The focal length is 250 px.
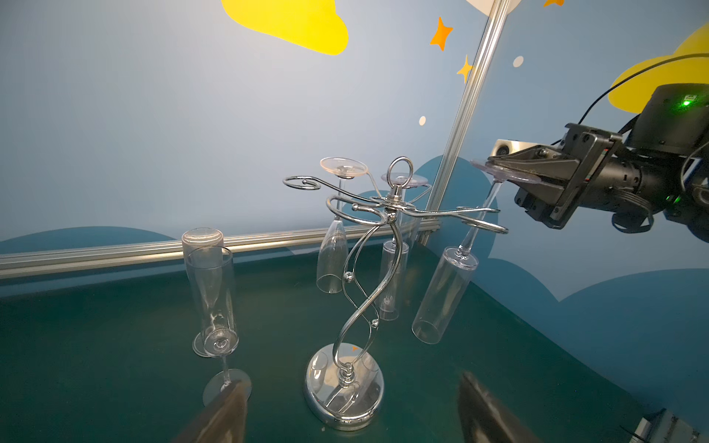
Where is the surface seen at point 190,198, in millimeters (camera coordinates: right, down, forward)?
(-347, -99, 545)

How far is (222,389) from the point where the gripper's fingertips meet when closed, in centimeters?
39.3

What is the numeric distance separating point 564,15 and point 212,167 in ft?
2.920

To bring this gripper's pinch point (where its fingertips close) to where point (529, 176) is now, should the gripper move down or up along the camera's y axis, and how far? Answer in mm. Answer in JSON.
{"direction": "up", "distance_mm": 120}

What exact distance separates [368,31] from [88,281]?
0.780m

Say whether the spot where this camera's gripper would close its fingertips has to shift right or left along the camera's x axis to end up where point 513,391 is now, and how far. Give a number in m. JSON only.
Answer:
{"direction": "right", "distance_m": 0.333}

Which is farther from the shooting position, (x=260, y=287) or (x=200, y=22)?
(x=260, y=287)

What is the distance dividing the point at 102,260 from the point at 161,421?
31.9 centimetres

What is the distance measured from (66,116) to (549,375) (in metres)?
1.024

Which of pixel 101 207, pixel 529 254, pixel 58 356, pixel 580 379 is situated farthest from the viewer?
pixel 529 254

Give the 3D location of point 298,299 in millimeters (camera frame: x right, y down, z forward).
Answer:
(-120, 118, 592)

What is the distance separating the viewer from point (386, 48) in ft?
1.979

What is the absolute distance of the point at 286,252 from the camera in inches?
28.52

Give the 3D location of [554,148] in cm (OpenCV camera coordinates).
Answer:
(23.1, -10.3, 27.9)

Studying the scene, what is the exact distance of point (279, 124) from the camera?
1.853 ft

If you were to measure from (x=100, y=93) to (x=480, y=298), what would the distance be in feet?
3.098

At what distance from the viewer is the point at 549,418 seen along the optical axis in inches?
18.34

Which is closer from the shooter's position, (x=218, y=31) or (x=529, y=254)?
(x=218, y=31)

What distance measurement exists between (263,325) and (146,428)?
21.9 cm

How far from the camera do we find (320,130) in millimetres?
618

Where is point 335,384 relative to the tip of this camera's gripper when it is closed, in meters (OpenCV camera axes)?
(-0.022, 0.163, 0.321)

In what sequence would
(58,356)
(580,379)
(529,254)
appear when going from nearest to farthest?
(58,356), (580,379), (529,254)

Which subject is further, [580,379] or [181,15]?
[580,379]

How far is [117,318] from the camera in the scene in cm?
46.4

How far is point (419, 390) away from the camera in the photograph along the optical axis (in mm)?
462

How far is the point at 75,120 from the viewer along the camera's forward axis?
40.5 centimetres

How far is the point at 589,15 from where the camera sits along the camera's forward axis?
0.564m
